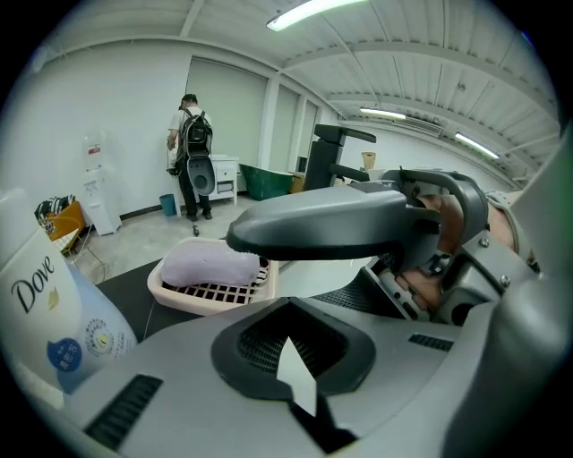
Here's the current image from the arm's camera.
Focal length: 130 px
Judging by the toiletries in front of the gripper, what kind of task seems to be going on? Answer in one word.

Tidying

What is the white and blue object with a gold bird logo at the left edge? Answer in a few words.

A Dove bottle

The person at (187,182) or the point at (315,187), which one's closer?

the point at (315,187)

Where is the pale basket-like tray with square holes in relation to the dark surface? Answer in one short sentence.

The tray is on the dark surface.

